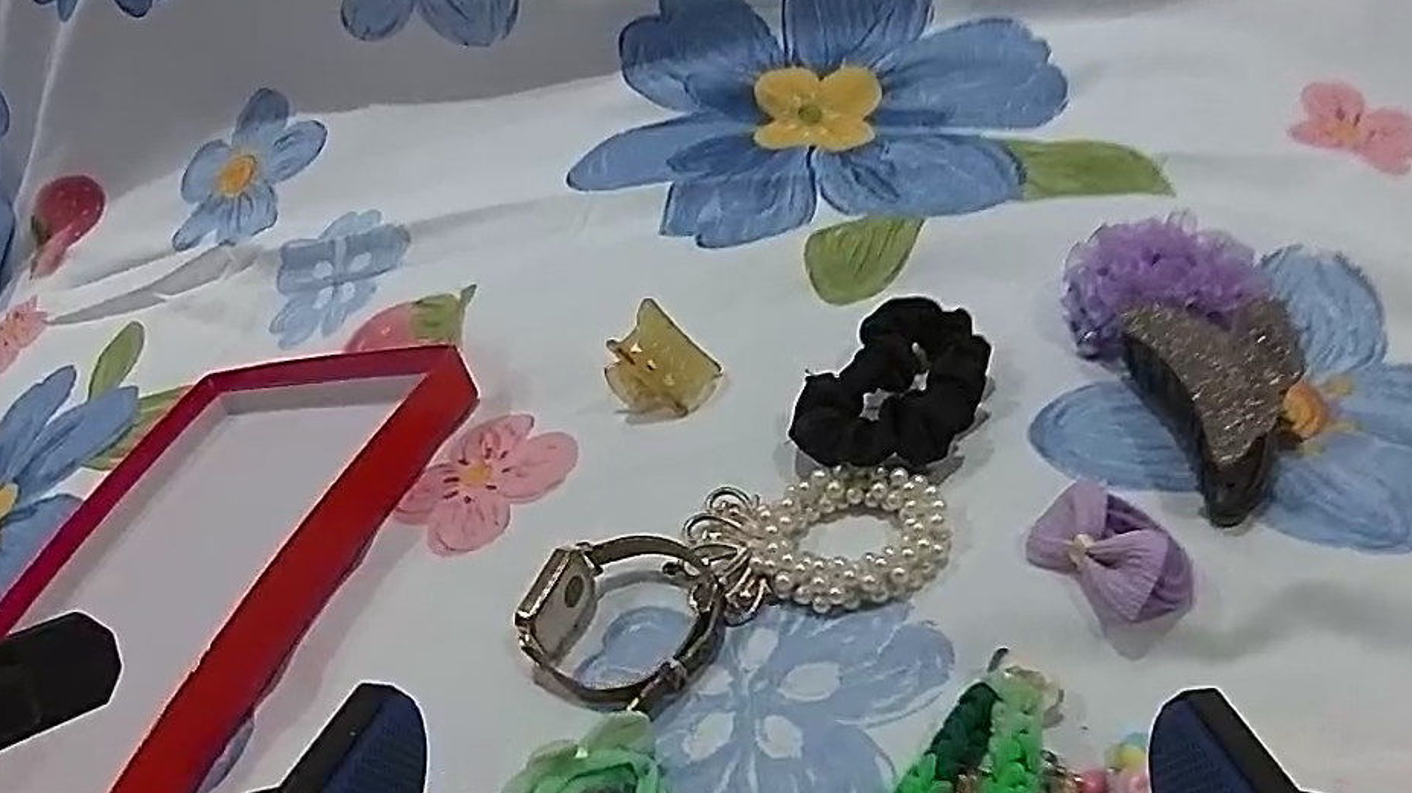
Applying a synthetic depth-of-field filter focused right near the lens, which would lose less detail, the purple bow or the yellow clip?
The purple bow.

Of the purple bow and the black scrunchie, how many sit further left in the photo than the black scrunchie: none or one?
None.

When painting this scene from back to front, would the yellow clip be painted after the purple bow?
No.

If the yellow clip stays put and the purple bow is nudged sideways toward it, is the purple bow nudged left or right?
Left.

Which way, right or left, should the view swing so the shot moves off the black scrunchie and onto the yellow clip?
Left.

